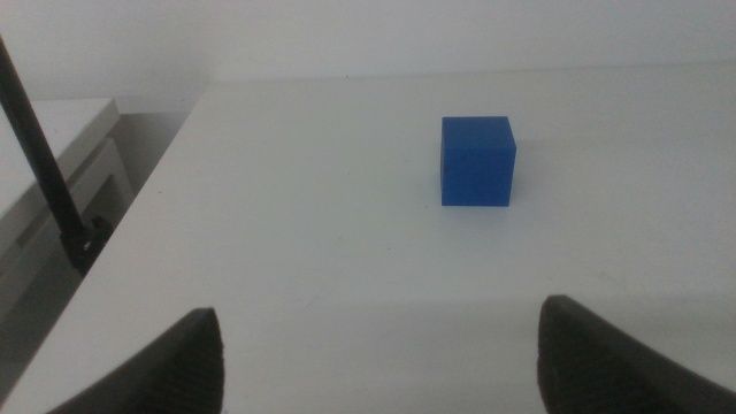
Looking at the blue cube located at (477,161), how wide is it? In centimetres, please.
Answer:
4.9
